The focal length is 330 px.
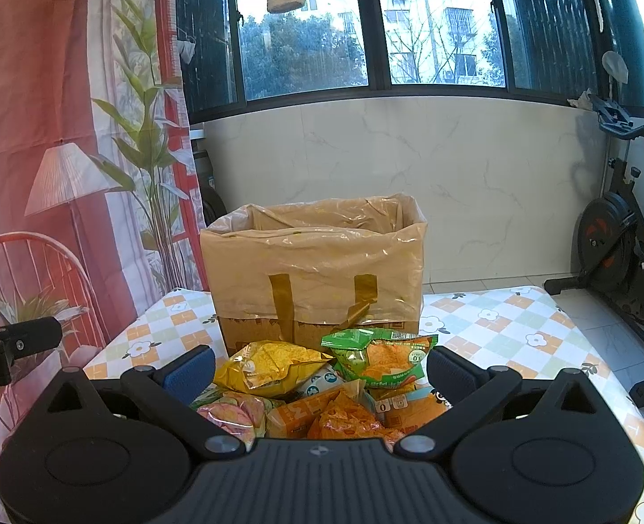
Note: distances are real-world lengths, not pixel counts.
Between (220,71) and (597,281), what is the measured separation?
2.333m

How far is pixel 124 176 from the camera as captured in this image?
685 mm

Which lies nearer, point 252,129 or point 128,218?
point 128,218

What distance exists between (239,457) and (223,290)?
425 millimetres

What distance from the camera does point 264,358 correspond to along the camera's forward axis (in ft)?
1.199

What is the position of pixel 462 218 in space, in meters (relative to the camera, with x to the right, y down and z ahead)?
(0.730, -0.225, 1.609)

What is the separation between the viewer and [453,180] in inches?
60.76

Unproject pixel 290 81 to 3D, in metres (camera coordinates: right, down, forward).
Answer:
(-0.164, -0.954, 1.576)

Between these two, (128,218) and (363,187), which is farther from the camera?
(363,187)

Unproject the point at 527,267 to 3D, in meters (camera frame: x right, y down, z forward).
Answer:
(1.181, 0.028, 1.655)

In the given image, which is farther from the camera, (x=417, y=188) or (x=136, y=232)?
(x=417, y=188)

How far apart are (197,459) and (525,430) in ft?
0.220

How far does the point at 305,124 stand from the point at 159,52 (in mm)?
875

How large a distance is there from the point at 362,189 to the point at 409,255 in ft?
4.208

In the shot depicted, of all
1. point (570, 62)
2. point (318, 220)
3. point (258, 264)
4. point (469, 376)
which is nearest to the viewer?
point (469, 376)

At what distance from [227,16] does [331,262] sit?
5.920ft

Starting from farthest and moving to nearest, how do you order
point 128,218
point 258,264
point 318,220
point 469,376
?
1. point 128,218
2. point 318,220
3. point 258,264
4. point 469,376

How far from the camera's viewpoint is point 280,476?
4.7 centimetres

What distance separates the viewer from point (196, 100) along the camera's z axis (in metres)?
1.655

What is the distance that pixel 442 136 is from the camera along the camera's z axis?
146.9cm

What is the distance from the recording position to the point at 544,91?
4.544 ft

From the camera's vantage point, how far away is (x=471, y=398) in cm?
7.0

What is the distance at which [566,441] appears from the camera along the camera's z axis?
0.046 metres
